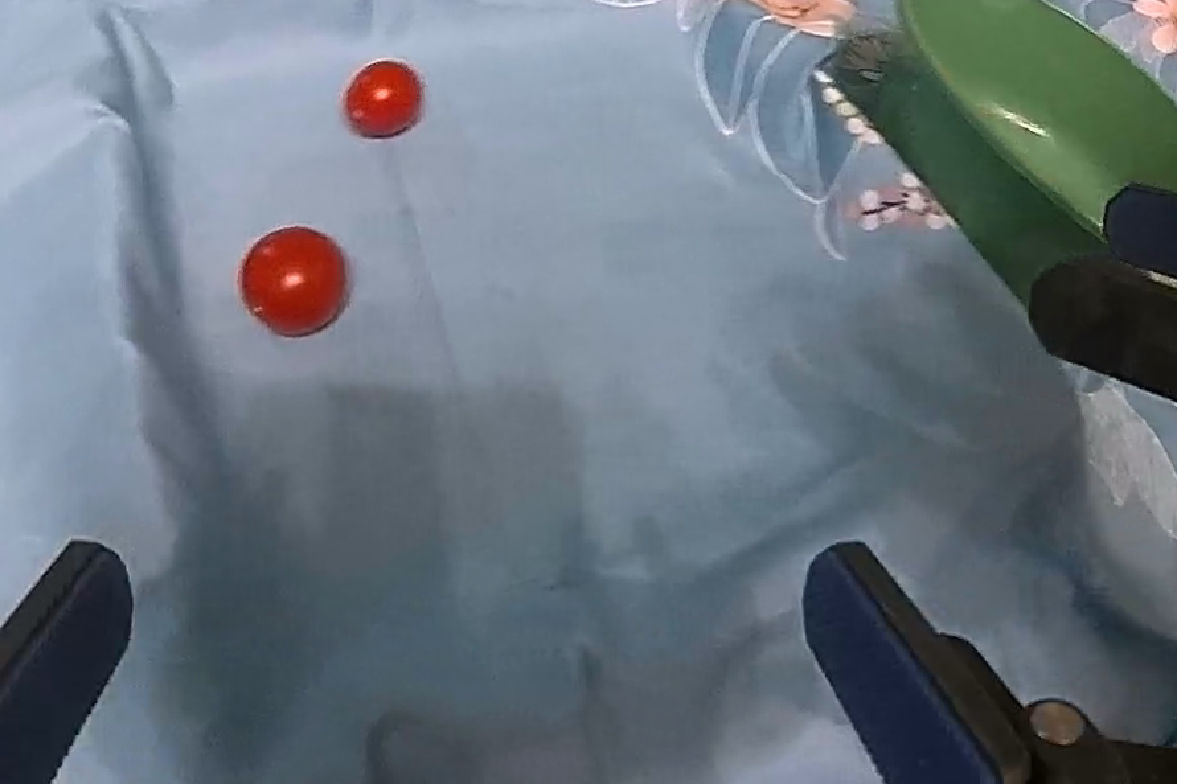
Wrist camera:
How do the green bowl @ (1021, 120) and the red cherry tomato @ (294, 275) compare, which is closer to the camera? The red cherry tomato
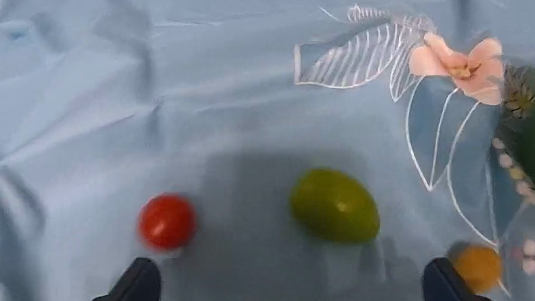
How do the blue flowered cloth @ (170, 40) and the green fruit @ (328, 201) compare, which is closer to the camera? The green fruit
